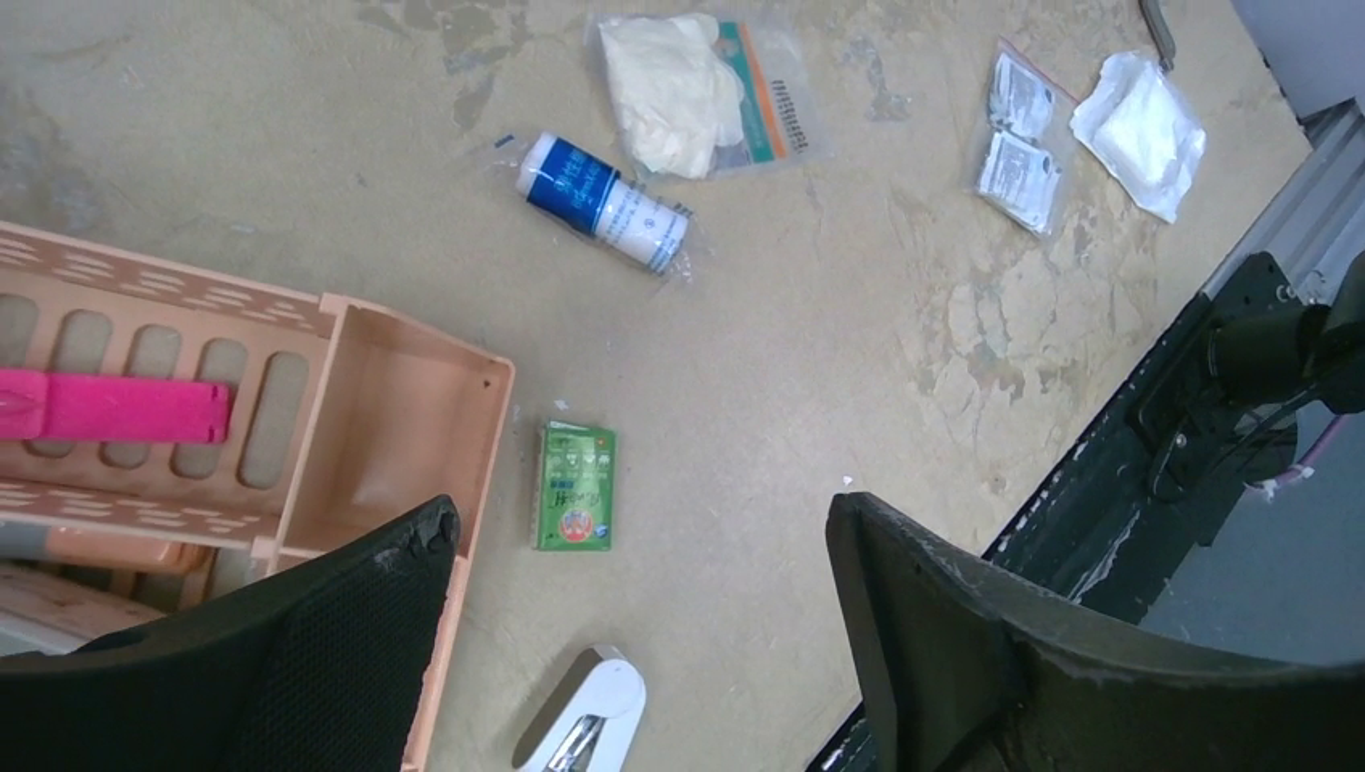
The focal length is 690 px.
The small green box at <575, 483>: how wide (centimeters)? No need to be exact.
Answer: 3 cm
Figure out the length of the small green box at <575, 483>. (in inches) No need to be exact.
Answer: 2 in
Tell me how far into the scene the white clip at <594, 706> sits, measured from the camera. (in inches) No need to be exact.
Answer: 12 in
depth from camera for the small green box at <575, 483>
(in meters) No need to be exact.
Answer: 0.32 m
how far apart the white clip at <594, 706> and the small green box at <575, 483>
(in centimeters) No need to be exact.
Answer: 10 cm
